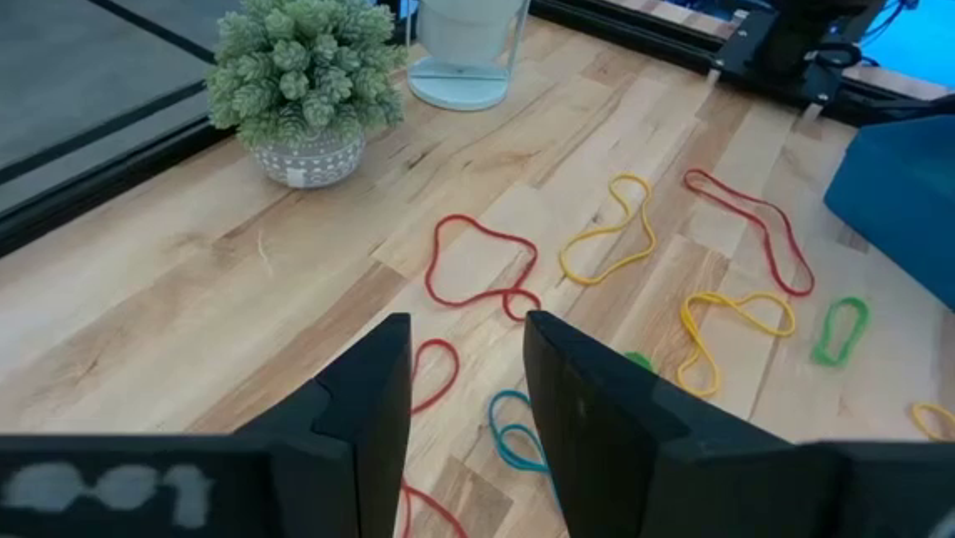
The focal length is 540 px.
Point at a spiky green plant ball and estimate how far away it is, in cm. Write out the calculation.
Pixel: (308, 59)
Edges: (214, 66), (404, 56)
Span in the image = √((404 - 214)² + (66 - 56)²) = 190 px
True span ≈ 13.4 cm
Depth = focal length · true span / span in the image = 540 · 13.4 / 190 = 38.1 cm
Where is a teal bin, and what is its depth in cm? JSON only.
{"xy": [890, 194], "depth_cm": 41.5}
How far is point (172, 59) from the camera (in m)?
2.196
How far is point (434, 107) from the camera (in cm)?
53.6
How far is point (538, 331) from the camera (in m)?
0.098
